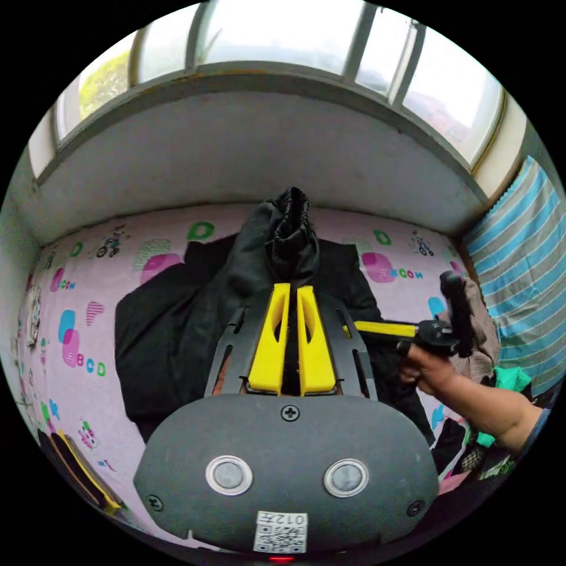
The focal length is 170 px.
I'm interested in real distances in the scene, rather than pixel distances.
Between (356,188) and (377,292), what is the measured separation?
12.92 inches

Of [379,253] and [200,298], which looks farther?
[379,253]

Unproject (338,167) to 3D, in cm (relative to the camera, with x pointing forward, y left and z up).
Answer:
(37.3, -15.0, 33.2)

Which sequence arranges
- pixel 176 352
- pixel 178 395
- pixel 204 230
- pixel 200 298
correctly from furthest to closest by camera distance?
1. pixel 204 230
2. pixel 200 298
3. pixel 176 352
4. pixel 178 395

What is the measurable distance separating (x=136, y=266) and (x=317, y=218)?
0.513 m

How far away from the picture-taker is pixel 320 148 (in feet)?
1.065

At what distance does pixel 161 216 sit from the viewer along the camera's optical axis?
394mm

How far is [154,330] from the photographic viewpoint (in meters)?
0.226

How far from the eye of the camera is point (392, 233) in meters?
0.502

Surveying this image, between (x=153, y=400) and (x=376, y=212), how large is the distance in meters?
0.787

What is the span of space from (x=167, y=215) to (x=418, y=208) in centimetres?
90.0

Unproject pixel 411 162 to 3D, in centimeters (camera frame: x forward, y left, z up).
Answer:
(32.8, -39.1, 38.4)

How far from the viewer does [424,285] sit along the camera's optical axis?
1.364ft

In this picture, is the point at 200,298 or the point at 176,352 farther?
the point at 200,298

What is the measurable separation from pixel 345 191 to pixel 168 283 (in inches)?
20.94

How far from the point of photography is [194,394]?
0.182 m

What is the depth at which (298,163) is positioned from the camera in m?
0.362

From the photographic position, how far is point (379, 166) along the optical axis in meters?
0.361

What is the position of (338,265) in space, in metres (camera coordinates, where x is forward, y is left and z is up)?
(0.317, -0.107, 0.045)

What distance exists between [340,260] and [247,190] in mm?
328

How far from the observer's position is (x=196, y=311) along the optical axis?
241 millimetres

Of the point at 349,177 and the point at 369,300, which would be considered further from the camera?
the point at 349,177

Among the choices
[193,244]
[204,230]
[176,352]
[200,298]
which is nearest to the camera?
[176,352]
